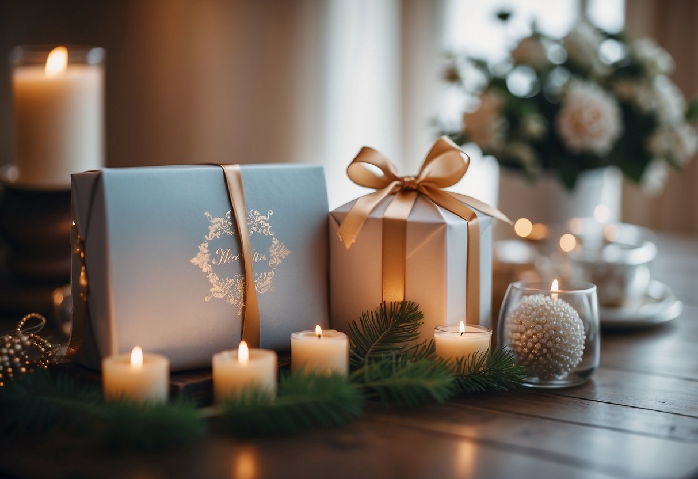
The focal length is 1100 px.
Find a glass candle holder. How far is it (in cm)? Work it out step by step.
Position in the image: (57, 112)
Edge pixels: (52, 187), (61, 46)
Apparent span = √((61 − 52)² + (187 − 46)²) = 141 px
True span ≈ 12.9 cm
Distance = focal length × true span ÷ apparent span = 1100 × 12.9 ÷ 141 = 100.6 cm
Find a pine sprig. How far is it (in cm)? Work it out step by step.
Position in the image: (294, 406)
Edge pixels: (222, 418), (361, 394)
Apparent span = √((361 − 222)² + (418 − 394)²) = 141 px
True span ≈ 9.0 cm
Distance = focal length × true span ÷ apparent span = 1100 × 9.0 ÷ 141 = 70.2 cm
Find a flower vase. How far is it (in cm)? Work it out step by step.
Position in the image: (559, 197)
Edge pixels: (500, 198), (621, 193)
Apparent span = √((621 − 500)² + (198 − 193)²) = 121 px
True span ≈ 13.7 cm
Distance = focal length × true span ÷ apparent span = 1100 × 13.7 ÷ 121 = 124.5 cm
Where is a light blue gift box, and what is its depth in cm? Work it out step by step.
Position in the image: (197, 258)
Edge pixels: (72, 271), (325, 243)
Apparent span = √((325 − 72)² + (271 − 243)²) = 255 px
True span ≈ 17.8 cm
Distance = focal length × true span ÷ apparent span = 1100 × 17.8 ÷ 255 = 76.8 cm
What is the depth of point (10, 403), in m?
0.709
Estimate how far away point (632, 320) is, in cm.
98.0
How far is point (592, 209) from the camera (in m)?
1.234
